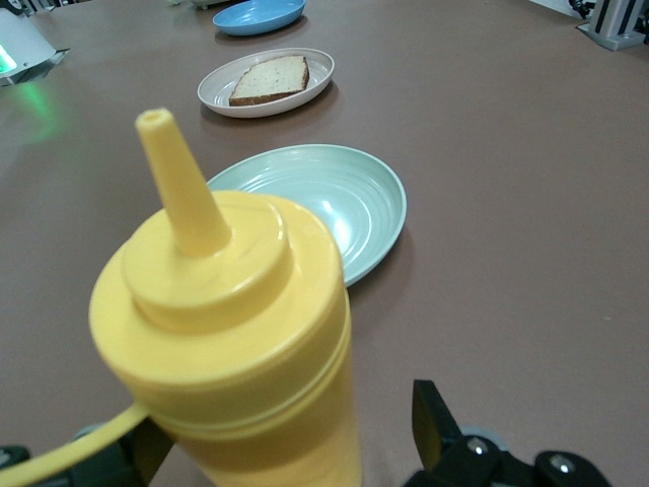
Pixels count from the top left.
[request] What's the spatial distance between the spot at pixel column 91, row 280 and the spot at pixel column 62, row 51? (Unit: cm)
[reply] ~88 centimeters
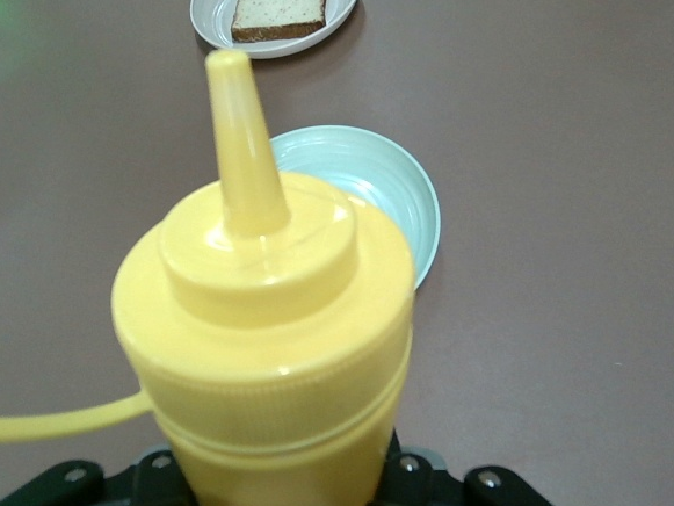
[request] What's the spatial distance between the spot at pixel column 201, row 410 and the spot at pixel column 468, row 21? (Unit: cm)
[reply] ~52 centimeters
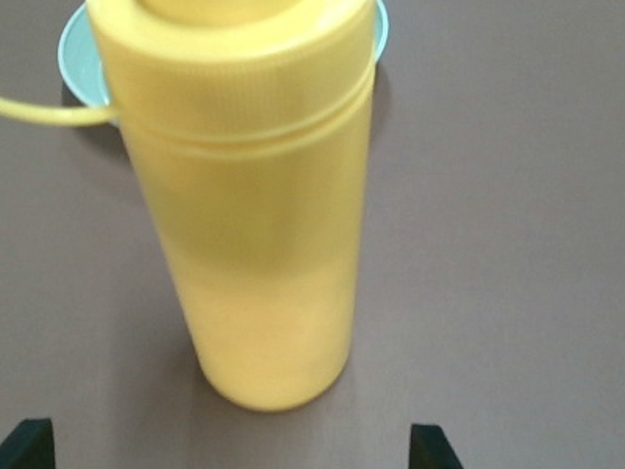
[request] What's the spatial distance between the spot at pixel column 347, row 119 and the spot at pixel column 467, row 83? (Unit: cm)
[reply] ~25 centimeters
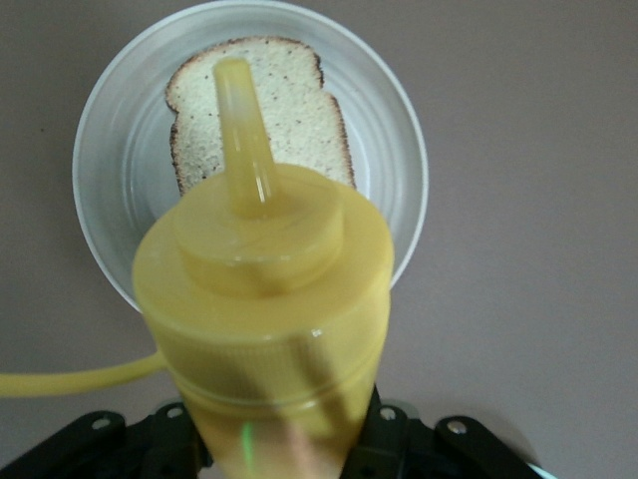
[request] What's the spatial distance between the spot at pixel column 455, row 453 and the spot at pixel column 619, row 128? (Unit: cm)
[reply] ~29 centimeters
